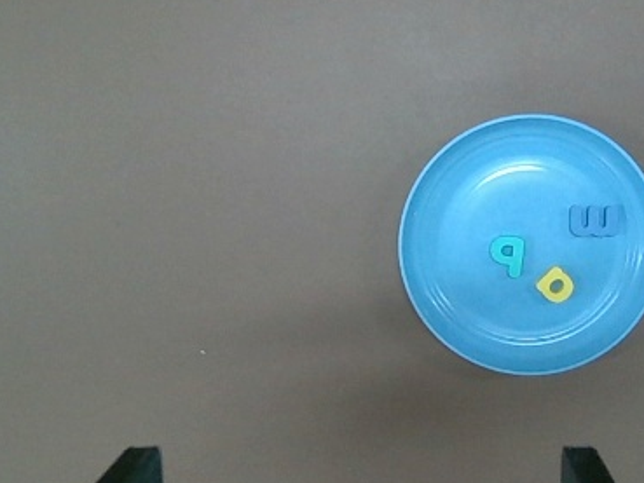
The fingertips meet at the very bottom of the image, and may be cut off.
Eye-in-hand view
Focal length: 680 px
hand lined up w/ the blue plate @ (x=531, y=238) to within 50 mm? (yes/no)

no

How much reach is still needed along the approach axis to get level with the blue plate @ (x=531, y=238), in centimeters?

36.4 cm

